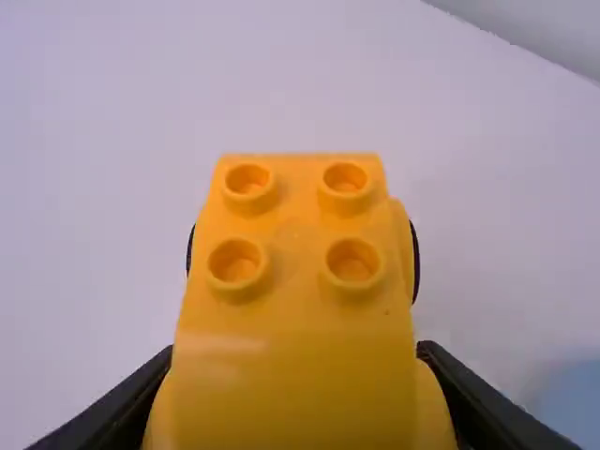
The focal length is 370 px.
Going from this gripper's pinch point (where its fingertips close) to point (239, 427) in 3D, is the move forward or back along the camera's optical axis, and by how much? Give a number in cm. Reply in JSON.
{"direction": "back", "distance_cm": 3.7}

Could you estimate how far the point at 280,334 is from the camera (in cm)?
6.1

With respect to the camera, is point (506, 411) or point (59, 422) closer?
point (506, 411)

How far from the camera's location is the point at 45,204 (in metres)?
0.23

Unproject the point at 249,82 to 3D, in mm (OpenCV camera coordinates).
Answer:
(-37, -107, 266)

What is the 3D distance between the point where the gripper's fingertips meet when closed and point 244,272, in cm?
4.0

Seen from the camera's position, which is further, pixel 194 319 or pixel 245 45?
pixel 245 45

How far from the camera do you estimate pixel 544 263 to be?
20.6cm

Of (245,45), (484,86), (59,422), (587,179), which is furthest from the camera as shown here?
(245,45)

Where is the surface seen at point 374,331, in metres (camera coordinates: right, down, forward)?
(0.012, 0.017, 0.061)

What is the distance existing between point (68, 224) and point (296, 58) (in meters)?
0.19

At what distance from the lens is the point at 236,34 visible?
0.28m

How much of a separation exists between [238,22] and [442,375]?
0.30m

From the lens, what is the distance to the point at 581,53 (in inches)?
10.18

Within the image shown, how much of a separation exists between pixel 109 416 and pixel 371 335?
4.6 cm

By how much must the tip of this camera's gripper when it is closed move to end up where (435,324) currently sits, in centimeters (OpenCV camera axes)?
(7.1, 1.6, 10.1)

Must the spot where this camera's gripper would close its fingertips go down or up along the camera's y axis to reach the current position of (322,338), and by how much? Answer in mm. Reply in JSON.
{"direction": "up", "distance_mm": 17}

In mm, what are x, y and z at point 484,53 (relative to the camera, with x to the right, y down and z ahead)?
(134, -129, 267)

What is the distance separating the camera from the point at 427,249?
212mm

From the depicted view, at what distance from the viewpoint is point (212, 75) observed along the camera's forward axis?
0.27 meters

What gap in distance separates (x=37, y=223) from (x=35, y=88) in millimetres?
116

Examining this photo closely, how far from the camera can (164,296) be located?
0.685ft

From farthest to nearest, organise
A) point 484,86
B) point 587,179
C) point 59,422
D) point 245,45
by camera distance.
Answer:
point 245,45 > point 484,86 > point 587,179 > point 59,422

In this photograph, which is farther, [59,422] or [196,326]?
[59,422]

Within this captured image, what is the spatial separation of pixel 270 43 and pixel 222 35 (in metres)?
0.04

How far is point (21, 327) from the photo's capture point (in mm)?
206

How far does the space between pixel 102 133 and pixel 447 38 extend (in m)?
0.26
